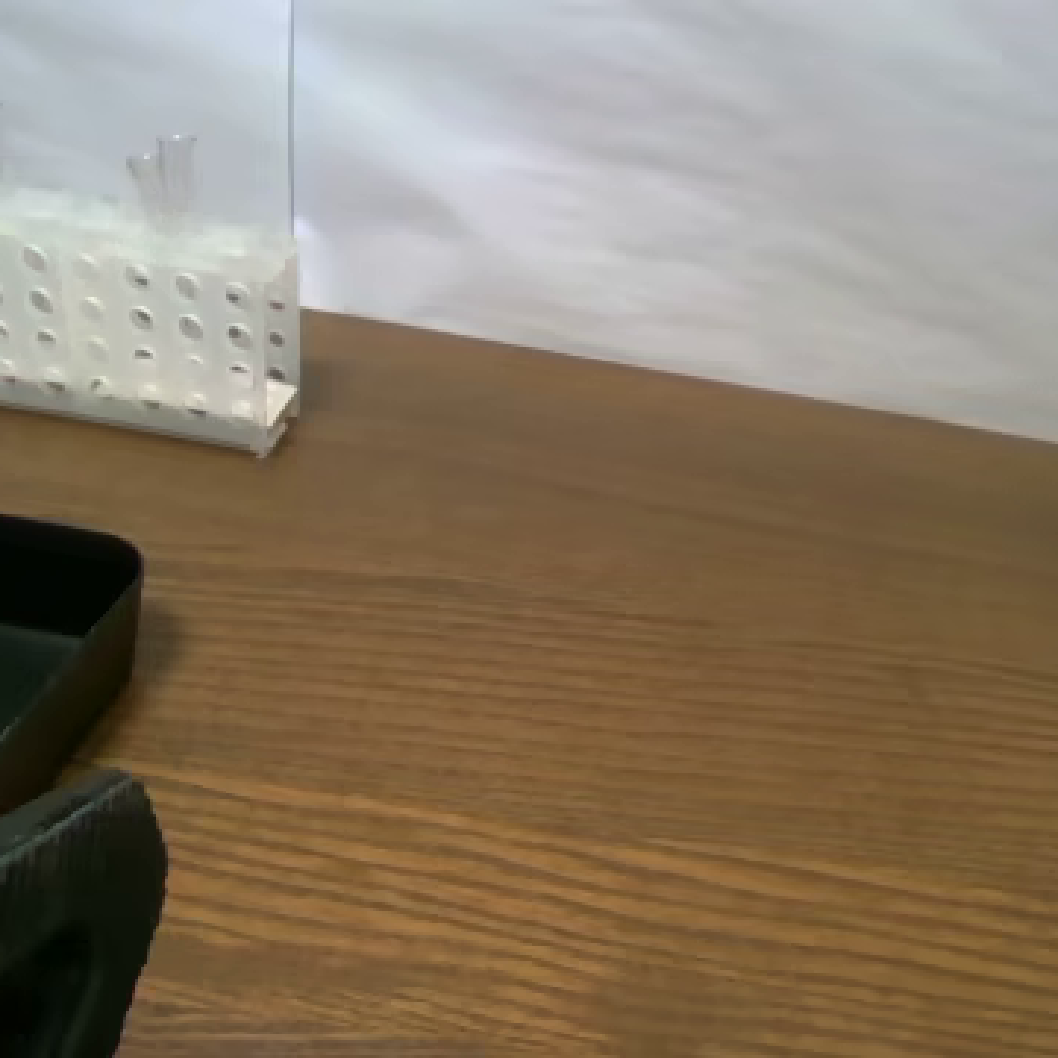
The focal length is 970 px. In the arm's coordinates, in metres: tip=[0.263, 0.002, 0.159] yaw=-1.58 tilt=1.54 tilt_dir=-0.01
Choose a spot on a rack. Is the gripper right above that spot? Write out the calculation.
Rack: pixel (83, 310)
Spot straight below the gripper: below the picture
Offset right in the picture ~ -0.235 m
Offset up in the picture ~ 0.345 m
Picture right, in the arm's axes = (cos(yaw), sin(yaw)) = (cos(-1.58), sin(-1.58)) = (-0.009, -1.000)
Picture up, in the arm's axes = (-sin(yaw), cos(yaw)) = (1.000, -0.009)
Move = offset right * picture right + offset up * picture up = -0.235 * (-0.009, -1.000) + 0.345 * (1.000, -0.009) = (0.347, 0.232) m
New position = tip + move = (0.263, 0.002) + (0.347, 0.232) = (0.610, 0.234) m
Distance to move = sqrt(0.347**2 + 0.232**2) = 0.417 m
Lined up (within 0.02 m)? 0.417 >= 0.02, so no
